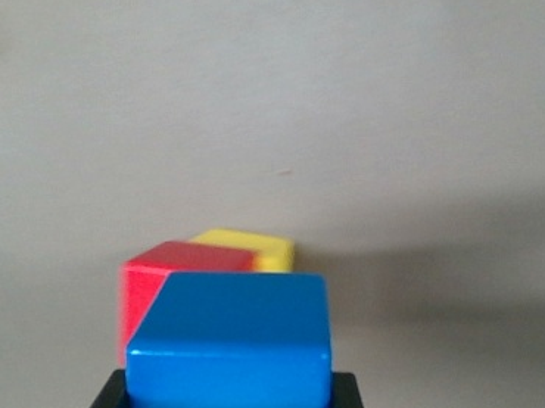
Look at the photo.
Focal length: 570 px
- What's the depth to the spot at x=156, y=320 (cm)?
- 15 cm.
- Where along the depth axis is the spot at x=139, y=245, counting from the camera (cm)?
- 35 cm.
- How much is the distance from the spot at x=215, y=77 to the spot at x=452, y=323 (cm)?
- 19 cm.
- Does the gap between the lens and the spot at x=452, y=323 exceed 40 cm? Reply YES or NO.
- NO.
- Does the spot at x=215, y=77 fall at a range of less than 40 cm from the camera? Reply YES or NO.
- YES.
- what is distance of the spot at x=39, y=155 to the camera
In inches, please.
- 14 in.
